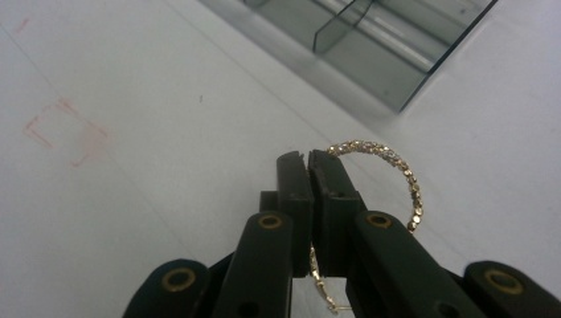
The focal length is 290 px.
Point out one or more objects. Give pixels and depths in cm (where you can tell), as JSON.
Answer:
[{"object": "clear compartment box", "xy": [369, 40]}, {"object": "white tabletop", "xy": [164, 164], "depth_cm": 15.7}, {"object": "gold hoop earring", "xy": [404, 179]}]

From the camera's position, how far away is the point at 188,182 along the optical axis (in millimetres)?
153

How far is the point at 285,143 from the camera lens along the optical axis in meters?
0.16

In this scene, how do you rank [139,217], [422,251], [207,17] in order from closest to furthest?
1. [422,251]
2. [139,217]
3. [207,17]

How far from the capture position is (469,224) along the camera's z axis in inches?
5.68

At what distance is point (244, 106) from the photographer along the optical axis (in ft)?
0.56

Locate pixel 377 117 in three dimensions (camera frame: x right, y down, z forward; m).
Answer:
(0.057, -0.024, 0.167)

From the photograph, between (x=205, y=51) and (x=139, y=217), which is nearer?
(x=139, y=217)

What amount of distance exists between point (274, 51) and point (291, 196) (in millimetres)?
132

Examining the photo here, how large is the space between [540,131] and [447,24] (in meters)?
0.09

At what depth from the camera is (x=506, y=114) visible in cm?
16.8

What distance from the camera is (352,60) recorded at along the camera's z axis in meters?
0.18

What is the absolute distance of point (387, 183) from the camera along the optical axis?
0.15 metres

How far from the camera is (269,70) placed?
0.18 m

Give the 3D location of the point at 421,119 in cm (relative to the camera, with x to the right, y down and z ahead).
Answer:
(8.2, -2.2, 16.6)

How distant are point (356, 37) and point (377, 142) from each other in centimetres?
7.5

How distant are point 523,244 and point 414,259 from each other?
127mm

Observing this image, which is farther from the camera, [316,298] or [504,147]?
[504,147]
